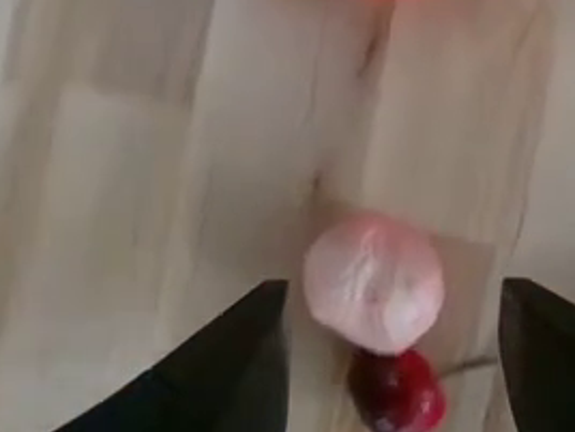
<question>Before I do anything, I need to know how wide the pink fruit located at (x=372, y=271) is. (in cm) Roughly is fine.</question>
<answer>I'd put it at 3 cm.</answer>
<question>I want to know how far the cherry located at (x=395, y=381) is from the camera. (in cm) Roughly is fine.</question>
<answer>About 16 cm from the camera.</answer>
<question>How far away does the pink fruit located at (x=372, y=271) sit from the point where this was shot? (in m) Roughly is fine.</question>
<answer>The pink fruit located at (x=372, y=271) sits about 0.15 m away.</answer>
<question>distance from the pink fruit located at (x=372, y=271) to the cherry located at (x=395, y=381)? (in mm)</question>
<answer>Just about 28 mm.</answer>
